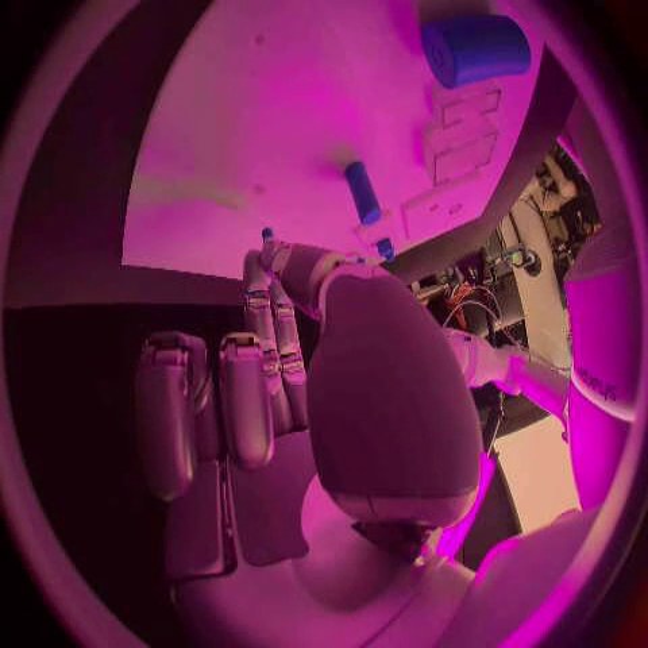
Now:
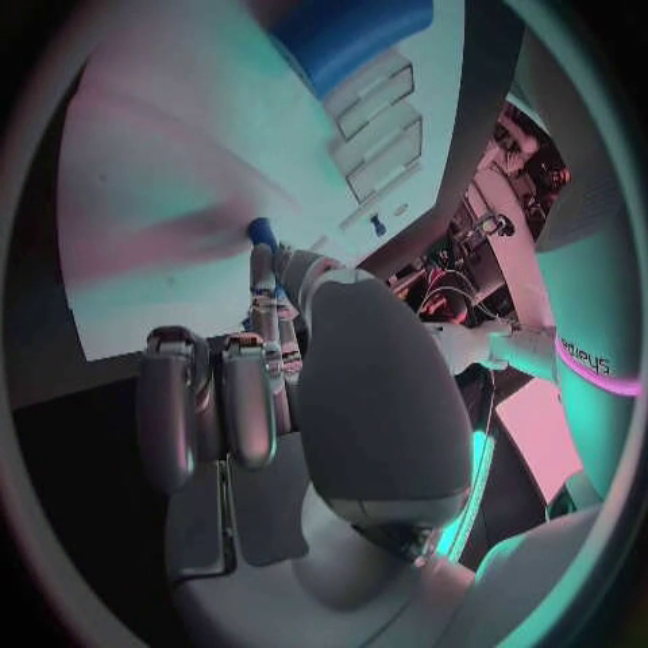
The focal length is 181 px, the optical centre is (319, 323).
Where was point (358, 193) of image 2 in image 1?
[437, 175]
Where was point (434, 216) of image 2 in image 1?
[475, 228]
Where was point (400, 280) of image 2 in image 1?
[422, 288]
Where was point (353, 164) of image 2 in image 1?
[442, 148]
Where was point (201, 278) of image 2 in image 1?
[277, 204]
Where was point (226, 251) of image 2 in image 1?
[312, 184]
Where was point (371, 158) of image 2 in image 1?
[456, 149]
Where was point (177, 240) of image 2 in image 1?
[278, 149]
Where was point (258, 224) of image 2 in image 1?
[356, 167]
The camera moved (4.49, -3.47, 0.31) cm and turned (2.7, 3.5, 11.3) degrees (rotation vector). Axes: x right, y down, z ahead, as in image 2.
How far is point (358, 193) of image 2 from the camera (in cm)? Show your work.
In image 1: (437, 175)
Lens distortion: too large to triangulate
Depth by eye: about 13.0 cm
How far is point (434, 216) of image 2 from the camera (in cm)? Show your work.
In image 1: (475, 228)
Lens distortion: too large to triangulate
Depth by eye: about 33.0 cm
